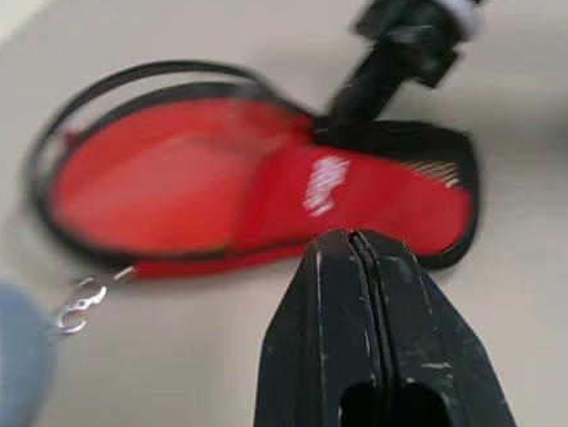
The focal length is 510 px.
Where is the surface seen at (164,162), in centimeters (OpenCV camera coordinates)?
(-7.5, -3.2, 32.3)

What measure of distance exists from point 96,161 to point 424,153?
8.23 inches

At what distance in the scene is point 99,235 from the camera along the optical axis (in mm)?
289

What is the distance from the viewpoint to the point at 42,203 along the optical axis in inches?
12.32

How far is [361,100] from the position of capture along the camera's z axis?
0.31 m

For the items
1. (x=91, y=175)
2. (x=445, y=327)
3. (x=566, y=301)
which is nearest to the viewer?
(x=445, y=327)

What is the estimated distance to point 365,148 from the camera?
32.6 centimetres

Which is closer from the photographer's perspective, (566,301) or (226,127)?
(566,301)

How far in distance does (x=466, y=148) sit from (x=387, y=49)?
80mm

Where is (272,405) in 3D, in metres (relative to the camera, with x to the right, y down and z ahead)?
(-0.001, 0.024, 0.063)

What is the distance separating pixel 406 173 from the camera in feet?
0.90

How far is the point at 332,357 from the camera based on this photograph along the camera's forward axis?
2.44 inches

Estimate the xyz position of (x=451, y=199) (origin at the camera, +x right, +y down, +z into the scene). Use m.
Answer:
(0.091, -0.008, 0.271)

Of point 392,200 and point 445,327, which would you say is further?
point 392,200

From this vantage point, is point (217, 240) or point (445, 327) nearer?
point (445, 327)

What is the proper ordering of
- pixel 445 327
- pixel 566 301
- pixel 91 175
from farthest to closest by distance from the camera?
pixel 91 175 > pixel 566 301 > pixel 445 327

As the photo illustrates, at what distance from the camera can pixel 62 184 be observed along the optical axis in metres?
0.32

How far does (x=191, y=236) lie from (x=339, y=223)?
82 millimetres

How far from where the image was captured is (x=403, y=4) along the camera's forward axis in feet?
0.92

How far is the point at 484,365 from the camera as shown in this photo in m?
0.06

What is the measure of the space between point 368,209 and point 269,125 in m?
0.11
